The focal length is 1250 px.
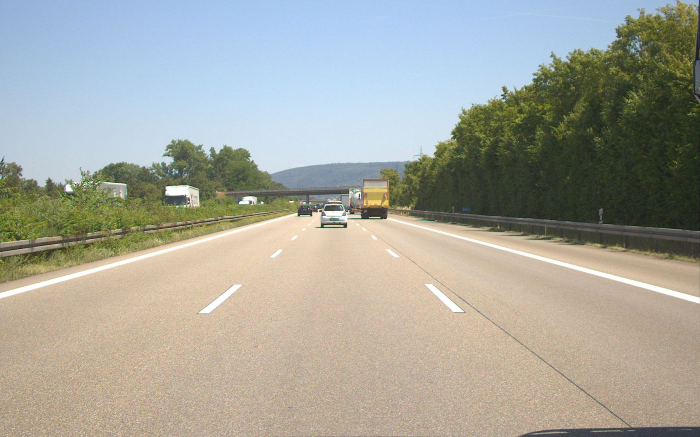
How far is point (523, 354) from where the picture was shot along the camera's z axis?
12432 mm

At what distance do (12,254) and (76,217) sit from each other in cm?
625

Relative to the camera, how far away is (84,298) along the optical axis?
64.8 feet

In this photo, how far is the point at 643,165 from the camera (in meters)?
52.0

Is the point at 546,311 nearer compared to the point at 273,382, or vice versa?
the point at 273,382

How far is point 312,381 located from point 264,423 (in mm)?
2064

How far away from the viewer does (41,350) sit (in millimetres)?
12818

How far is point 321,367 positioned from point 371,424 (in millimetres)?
3135

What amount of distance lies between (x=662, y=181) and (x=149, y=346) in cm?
3798

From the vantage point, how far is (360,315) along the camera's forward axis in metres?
16.7

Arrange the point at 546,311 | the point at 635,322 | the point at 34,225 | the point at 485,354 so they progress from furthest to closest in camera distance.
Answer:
the point at 34,225, the point at 546,311, the point at 635,322, the point at 485,354

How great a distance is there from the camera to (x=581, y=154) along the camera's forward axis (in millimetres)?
64758

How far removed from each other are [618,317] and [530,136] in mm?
63121

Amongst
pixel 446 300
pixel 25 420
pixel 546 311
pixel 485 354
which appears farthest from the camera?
pixel 446 300

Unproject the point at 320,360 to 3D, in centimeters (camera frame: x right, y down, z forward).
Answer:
(-26, 141, 1204)

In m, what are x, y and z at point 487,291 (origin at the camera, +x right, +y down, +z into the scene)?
(2.35, 1.30, 21.02)

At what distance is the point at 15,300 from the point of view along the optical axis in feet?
62.1

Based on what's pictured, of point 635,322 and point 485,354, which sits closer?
point 485,354

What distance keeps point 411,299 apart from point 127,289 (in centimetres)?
522

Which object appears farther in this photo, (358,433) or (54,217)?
(54,217)

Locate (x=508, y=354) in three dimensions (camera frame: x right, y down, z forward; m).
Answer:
(1.60, 1.40, 12.47)

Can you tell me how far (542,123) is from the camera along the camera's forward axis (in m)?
78.0

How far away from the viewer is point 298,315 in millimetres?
16720
